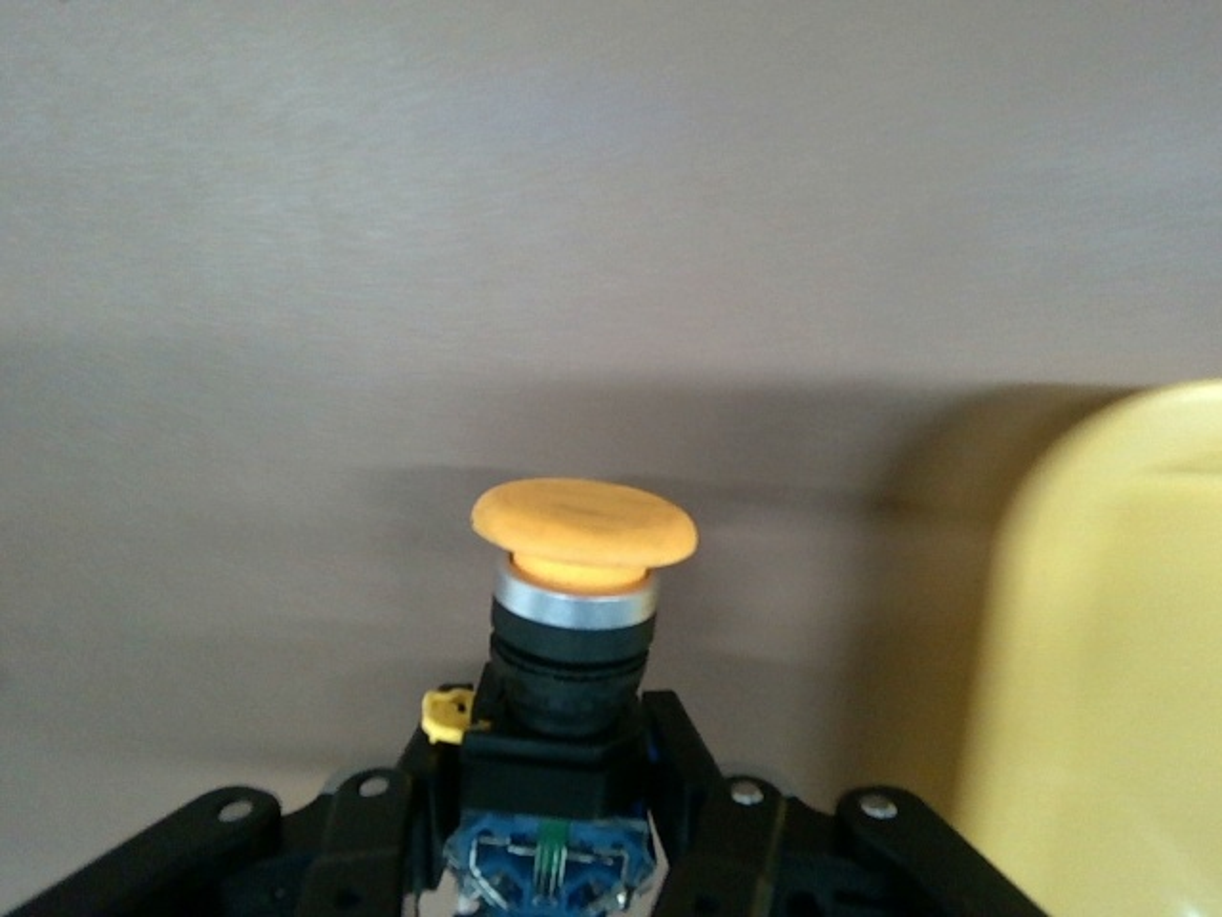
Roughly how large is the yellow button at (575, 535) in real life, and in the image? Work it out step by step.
Real size ≈ 3.9 cm
Opposite edges: (475, 528), (696, 545)
Size in the image = √((696 − 475)² + (545 − 528)²) = 222 px
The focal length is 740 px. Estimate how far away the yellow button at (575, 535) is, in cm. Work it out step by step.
Depth = focal length × real size ÷ size in the image = 740 × 3.9 ÷ 222 = 13.0 cm
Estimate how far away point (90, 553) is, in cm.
17.8
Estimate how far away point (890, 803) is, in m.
0.11
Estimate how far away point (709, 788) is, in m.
0.12
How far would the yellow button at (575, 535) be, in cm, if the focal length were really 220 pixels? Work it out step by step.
Depth = focal length × real size ÷ size in the image = 220 × 3.9 ÷ 222 = 3.9 cm
